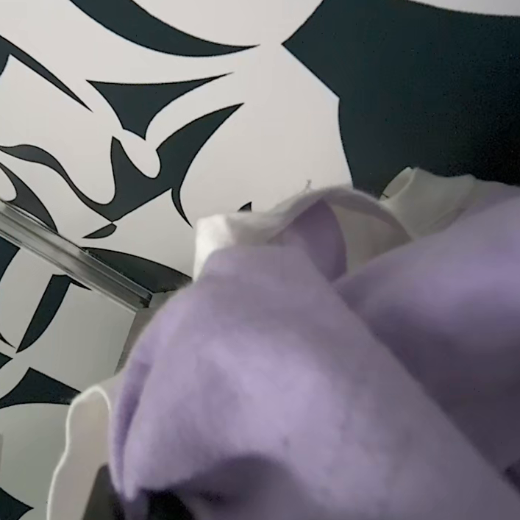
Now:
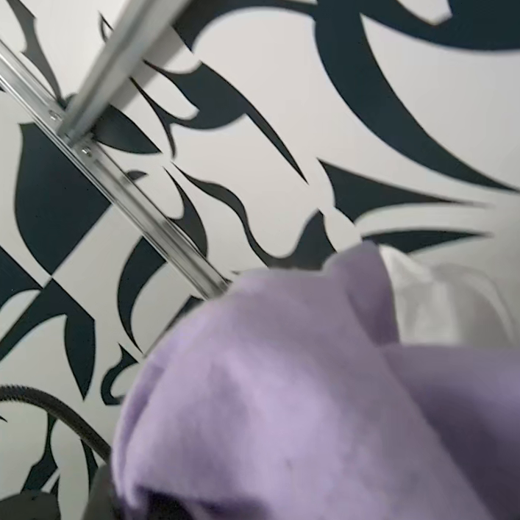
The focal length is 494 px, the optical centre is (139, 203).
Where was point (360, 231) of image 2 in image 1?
[153, 144]
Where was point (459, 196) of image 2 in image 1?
[205, 73]
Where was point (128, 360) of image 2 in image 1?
[1, 360]
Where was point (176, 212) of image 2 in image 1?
[10, 193]
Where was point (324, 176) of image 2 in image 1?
[100, 97]
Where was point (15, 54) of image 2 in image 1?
out of view
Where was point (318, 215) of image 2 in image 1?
[114, 142]
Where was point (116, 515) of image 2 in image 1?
on the gripper
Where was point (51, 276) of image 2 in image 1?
out of view
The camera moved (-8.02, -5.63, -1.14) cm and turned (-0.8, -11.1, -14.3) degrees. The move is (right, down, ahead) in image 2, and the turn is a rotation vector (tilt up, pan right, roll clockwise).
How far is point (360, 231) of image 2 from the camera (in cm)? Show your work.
Same point in image 1: (153, 144)
Lens distortion: small
Corrected for the turn = (153, 144) rotated by (0.8, 11.1, 14.3) degrees = (265, 153)
Parallax in x = 265 − 360 = -95 px
Pixels from centre = 265 − 139 = 126 px
Depth = (focal length × move right − pixels from centre × move ahead) ÷ parallax = (494 × (-8.02) − 126 × (-1.14)) ÷ (-95) = (-3961.88 − (-143.64)) ÷ (-95) = -3818.24 ÷ (-95) = 40.2 cm
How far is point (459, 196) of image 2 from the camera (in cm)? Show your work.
Same point in image 1: (205, 73)
Lens distortion: small, but non-square pixels can throw off triangulation
Depth ≈ 30.1 cm
